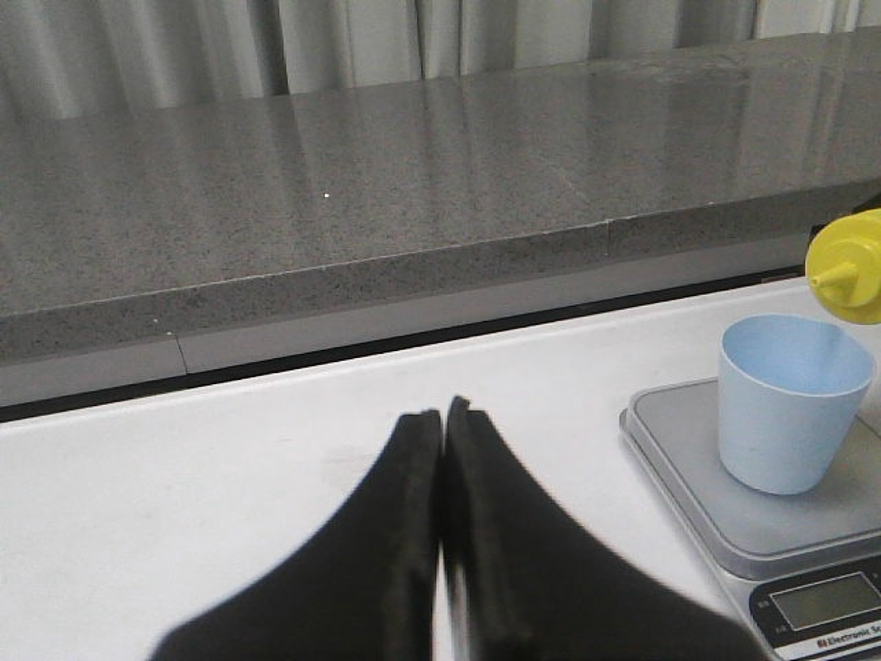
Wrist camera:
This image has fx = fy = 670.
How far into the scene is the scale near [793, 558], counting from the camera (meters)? 0.356 meters.
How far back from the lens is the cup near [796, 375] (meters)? 0.396 meters.
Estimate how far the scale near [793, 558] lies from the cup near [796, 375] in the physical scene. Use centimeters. 10.2 centimeters.
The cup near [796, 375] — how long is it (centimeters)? 10.0 centimeters.
